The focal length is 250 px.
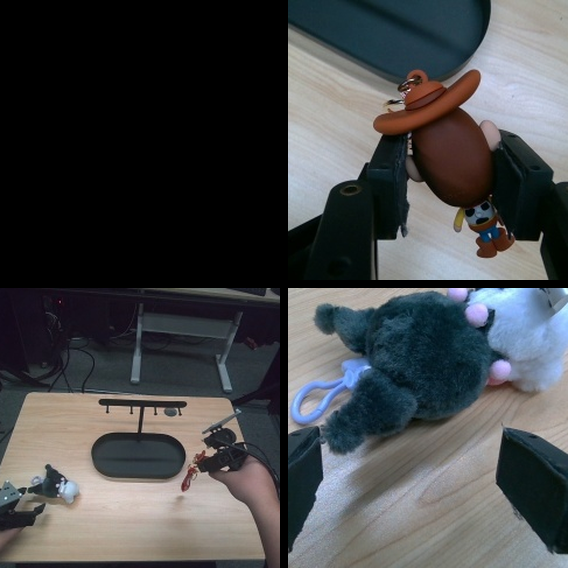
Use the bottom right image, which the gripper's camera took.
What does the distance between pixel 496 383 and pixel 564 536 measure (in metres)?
0.086

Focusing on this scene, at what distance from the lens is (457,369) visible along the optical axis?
0.365ft

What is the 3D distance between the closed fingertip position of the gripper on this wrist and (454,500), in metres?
0.034

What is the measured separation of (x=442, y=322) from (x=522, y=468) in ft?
0.222

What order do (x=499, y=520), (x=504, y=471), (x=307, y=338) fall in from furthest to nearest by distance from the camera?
(x=307, y=338), (x=499, y=520), (x=504, y=471)

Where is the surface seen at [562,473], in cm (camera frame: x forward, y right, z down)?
(7.0, 3.3, 1.2)

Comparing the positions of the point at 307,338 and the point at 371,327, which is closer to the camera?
the point at 371,327

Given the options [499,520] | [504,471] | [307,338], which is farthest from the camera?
[307,338]

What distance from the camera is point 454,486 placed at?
0.404 ft

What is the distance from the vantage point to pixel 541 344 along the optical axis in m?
0.124

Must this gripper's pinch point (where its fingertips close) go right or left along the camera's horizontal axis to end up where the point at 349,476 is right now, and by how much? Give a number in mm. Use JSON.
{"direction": "left", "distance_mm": 29}

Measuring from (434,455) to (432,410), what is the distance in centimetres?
2.7

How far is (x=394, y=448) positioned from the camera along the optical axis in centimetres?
13.1

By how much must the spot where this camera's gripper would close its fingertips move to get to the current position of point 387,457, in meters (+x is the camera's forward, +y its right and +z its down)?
(0.014, -0.011, 0.008)

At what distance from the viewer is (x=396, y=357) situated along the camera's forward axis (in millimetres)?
108

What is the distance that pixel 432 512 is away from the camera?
0.116m

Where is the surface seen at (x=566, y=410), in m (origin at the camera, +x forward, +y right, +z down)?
(0.153, 0.075, -0.009)

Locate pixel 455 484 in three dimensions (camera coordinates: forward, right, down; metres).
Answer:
(0.124, 0.012, 0.027)

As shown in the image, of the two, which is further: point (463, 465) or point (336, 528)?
point (463, 465)

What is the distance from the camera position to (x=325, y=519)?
109mm

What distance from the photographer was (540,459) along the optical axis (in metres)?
0.077

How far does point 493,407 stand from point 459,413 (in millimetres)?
20

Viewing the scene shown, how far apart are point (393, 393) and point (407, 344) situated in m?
0.022

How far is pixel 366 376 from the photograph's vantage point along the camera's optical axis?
11.0 centimetres

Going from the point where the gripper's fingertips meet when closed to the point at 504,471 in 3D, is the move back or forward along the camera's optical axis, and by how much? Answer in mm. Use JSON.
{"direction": "back", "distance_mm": 20}

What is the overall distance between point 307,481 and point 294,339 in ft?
0.444
